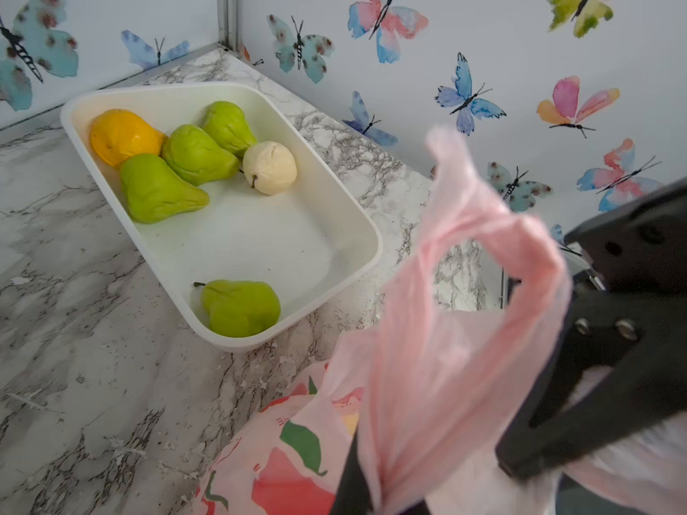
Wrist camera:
Question: So how far away from us is point 90,74 in this picture? No need to be exact.
Answer: 19 inches.

Question: Give the 3D distance separating point 400,70 and point 341,234. No need to be exact.
Answer: ~15 inches

Question: What distance separates point 202,86 from point 652,343? No need to be exact.
Answer: approx 21 inches

Question: How far away does point 202,86 sit from the point where this was shot? No need to be exact.
Answer: 17 inches from the camera.

